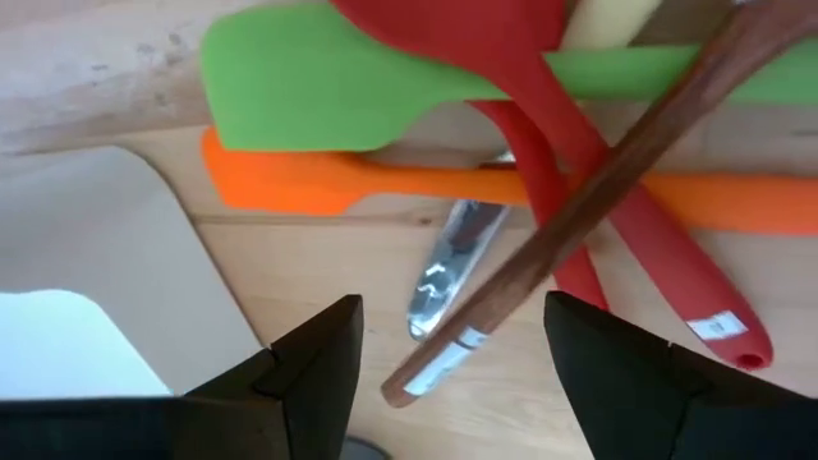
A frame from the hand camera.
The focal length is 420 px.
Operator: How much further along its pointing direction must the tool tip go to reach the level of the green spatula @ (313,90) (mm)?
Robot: 21 mm.
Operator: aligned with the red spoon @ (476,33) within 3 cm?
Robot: No.
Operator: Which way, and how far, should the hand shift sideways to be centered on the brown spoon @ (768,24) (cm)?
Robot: Right 5.9 cm.
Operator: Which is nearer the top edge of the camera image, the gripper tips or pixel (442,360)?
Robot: The gripper tips.
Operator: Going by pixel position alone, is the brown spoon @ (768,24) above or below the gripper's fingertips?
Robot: Above.
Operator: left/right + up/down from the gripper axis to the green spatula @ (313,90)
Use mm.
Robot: Left 37 mm, then up 54 mm.
